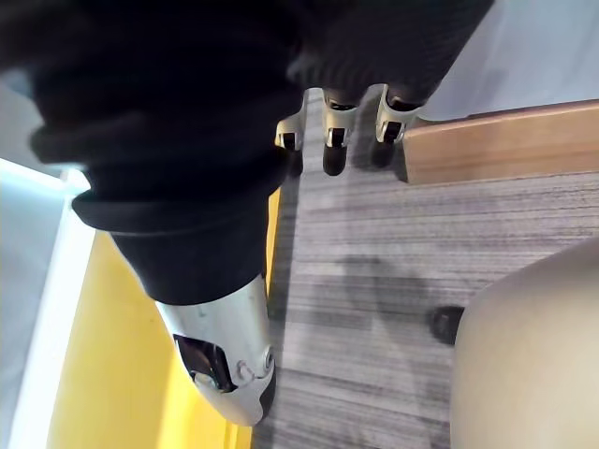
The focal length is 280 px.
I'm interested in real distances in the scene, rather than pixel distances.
**Let me check the distance from the spot at pixel column 568, row 311 to the spot at pixel column 504, row 399.**
Looks like 5.1 cm.

**how far the spot at pixel column 364, row 431 from the spot at pixel column 21, row 359**
Around 90.8 cm.

**Camera-to-spot at pixel column 391, row 357 range?**
The depth is 53.1 cm.

**Find the distance between the spot at pixel column 504, row 399 and the camera.**
Looks like 11.2 cm.

